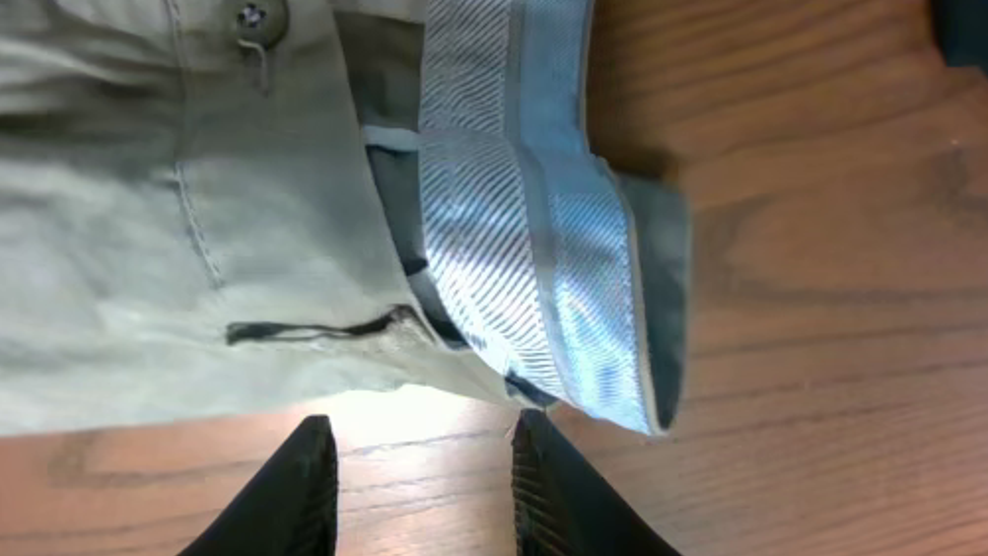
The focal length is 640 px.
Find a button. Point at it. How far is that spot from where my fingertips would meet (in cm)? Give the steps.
Where the fingertips would meet: pixel (418, 465), depth ≈ 9.5 cm
Button: pixel (257, 8), depth ≈ 16.6 cm
Forward = object depth - fingertip depth = 16.6 - 9.5 = 7.1 cm
Right of the fingertips ≈ -4.2 cm
Down from the fingertips ≈ -9.2 cm
Distance = √(forward² + right² + down²) = √(7.1² + (-4.2)² + (-9.2)²) = 12.4 cm
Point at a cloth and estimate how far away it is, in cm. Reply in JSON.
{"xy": [95, 221], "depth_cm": 17.9}
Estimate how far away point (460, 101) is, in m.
0.162
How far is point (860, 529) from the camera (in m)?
0.252
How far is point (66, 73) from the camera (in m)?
0.173
